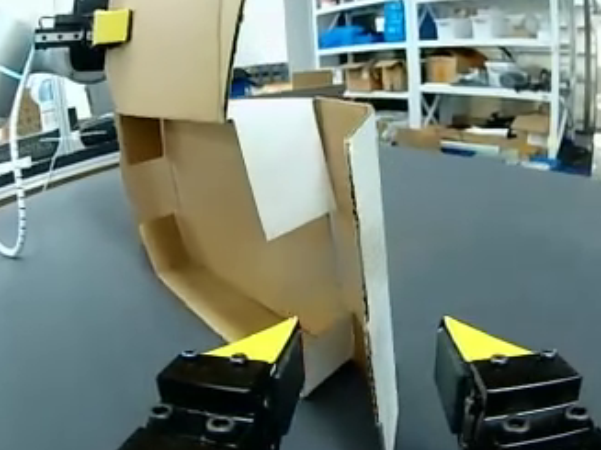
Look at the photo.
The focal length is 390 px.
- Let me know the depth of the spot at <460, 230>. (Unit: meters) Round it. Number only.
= 0.33
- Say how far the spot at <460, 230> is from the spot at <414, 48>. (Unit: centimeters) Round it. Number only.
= 282
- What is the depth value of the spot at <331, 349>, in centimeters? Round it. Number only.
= 18
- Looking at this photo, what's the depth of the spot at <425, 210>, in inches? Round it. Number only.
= 15
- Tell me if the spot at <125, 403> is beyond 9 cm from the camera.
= Yes
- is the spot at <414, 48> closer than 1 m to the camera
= No
